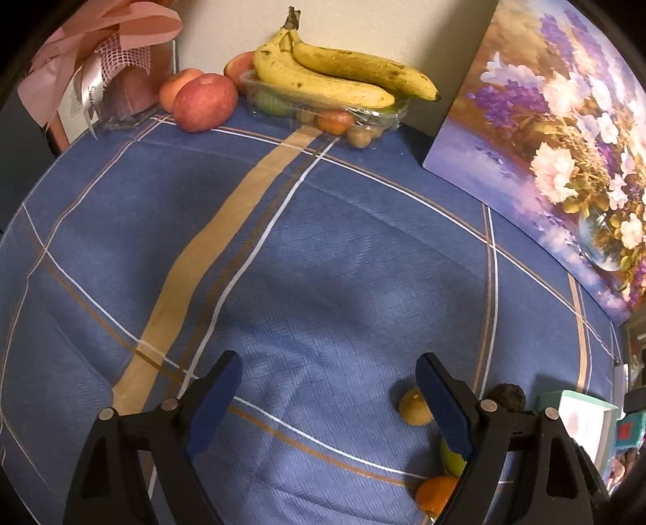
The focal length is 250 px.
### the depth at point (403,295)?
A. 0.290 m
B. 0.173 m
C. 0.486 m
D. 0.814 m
B

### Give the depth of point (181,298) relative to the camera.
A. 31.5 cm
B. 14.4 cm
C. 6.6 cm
B

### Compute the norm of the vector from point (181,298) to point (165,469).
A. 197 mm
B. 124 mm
B

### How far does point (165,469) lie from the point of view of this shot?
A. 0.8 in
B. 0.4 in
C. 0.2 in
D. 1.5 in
D

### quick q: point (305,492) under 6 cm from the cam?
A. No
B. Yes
A

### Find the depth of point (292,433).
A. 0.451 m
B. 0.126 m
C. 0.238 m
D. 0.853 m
B

